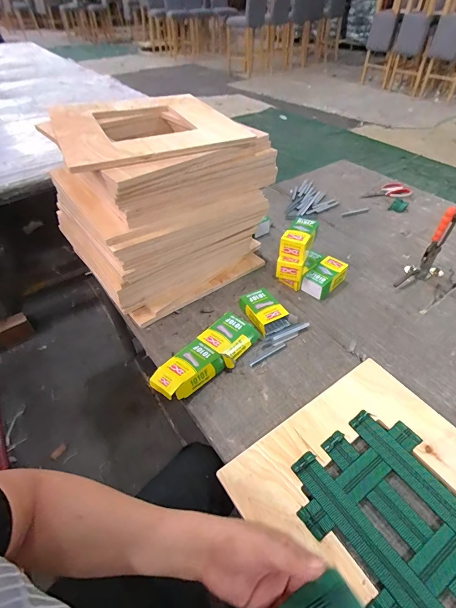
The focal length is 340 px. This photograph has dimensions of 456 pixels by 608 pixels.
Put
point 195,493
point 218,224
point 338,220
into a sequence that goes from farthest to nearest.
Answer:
1. point 338,220
2. point 218,224
3. point 195,493

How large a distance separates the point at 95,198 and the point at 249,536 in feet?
2.498

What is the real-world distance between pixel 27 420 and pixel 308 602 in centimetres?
119.5

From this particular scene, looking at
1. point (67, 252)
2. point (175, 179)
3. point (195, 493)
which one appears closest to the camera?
point (195, 493)

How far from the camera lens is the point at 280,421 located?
64.2 cm

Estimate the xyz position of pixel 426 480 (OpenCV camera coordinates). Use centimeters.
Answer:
(32.6, 29.0, 55.7)

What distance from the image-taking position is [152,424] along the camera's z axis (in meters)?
1.231

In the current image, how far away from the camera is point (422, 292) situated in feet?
2.921

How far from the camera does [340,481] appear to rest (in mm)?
557

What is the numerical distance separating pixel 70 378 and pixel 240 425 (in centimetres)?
94.2

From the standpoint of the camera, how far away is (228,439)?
625mm

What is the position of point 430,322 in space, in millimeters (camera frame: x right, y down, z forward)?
(489, 43, 817)

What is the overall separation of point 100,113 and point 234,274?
0.532 metres

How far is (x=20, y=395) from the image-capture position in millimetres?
1295

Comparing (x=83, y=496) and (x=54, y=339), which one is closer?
(x=83, y=496)

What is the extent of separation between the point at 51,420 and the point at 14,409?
0.160 m

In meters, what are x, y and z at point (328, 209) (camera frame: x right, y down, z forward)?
(0.360, -0.337, 1.212)

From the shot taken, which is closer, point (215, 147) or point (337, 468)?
point (337, 468)

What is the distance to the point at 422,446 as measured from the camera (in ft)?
1.953

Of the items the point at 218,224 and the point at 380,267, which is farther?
the point at 380,267

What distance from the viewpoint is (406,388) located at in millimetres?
683

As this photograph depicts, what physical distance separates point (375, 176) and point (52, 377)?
155.1 centimetres

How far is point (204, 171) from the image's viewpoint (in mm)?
729
